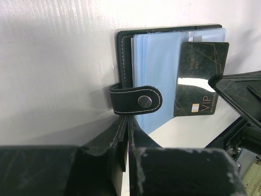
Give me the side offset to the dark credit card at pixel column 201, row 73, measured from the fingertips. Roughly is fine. Roughly 8 cm to the right.
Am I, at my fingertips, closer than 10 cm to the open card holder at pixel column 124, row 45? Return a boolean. true
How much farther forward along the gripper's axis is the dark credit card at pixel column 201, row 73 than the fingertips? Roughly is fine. 4 cm ahead.
